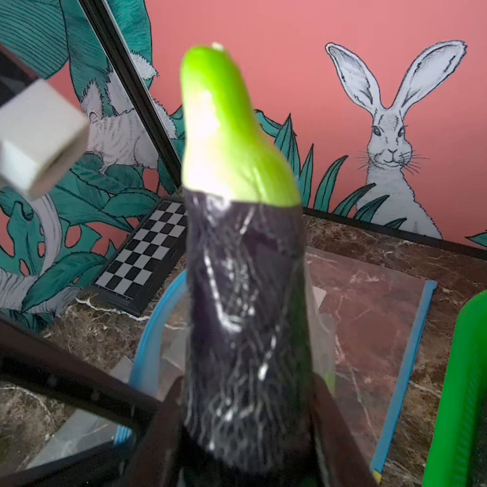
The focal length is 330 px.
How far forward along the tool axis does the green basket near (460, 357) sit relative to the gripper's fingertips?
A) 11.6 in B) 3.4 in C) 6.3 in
C)
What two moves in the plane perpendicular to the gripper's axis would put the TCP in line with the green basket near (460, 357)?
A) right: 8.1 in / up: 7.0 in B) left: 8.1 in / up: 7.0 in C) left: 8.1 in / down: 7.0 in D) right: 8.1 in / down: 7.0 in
D)
